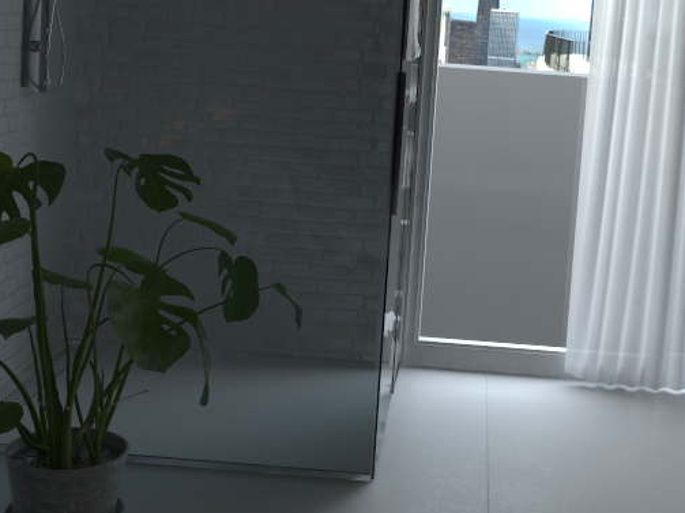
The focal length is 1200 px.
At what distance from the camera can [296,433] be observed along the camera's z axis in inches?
151

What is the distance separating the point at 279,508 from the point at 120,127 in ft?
4.02

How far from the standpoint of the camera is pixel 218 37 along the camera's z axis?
361 centimetres

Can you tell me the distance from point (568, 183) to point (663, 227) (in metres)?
0.42

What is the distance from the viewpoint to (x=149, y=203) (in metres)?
3.38

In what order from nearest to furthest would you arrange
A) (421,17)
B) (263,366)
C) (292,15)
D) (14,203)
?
(14,203) → (292,15) → (263,366) → (421,17)

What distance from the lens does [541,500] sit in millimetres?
3746

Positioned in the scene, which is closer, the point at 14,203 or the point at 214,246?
the point at 14,203

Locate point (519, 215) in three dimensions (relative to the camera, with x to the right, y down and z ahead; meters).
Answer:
(0.72, -0.16, 4.87)

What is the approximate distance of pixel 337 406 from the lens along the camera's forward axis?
12.5ft

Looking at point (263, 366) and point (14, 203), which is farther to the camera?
point (263, 366)

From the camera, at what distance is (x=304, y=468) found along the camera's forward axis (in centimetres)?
386

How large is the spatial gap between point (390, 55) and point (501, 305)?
1696 mm

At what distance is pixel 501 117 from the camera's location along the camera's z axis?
4.80 meters

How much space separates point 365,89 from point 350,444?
1.10m

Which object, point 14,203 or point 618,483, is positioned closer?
point 14,203

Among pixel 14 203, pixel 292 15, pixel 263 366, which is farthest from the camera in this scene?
pixel 263 366

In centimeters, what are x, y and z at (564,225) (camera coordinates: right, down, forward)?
(90, -13, 486)

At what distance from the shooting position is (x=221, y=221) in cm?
372

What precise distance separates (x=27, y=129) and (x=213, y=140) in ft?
1.86

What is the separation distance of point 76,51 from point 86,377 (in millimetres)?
1012

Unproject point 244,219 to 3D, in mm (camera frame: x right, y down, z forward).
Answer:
(-297, -114, 3713)

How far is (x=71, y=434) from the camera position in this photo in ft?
11.2
